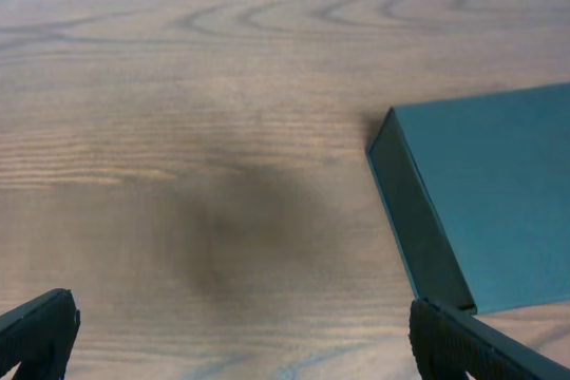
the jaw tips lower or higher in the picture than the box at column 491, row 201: lower
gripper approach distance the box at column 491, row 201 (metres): 0.16
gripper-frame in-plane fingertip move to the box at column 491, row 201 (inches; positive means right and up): (+8, -2)
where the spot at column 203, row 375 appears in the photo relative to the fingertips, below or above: below
